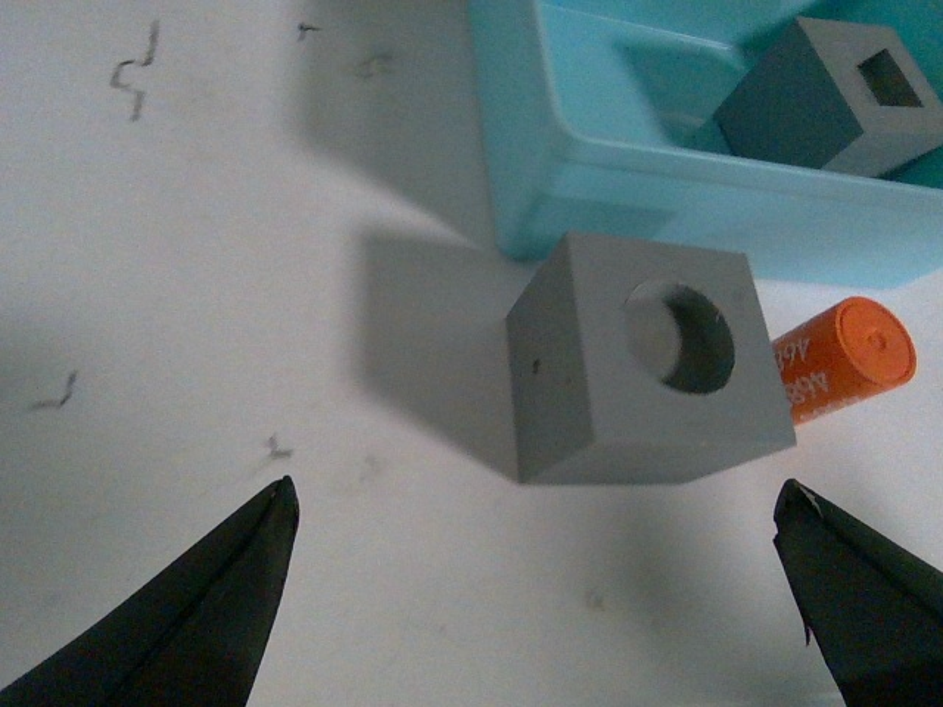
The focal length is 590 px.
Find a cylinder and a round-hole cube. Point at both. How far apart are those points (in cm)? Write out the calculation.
Cylinder: at (842, 358), depth ≈ 26.4 cm
Round-hole cube: at (643, 360), depth ≈ 23.0 cm
Gap across the image ≈ 10.1 cm
Depth gap = 26.4 − 23.0 = 3.4 cm
Distance = √(gap across the image² + depth gap²) = √(10.1² + 3.4²) = 10.7 cm
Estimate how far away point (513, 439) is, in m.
0.286
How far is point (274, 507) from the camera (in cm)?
9.1
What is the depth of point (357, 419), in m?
0.269
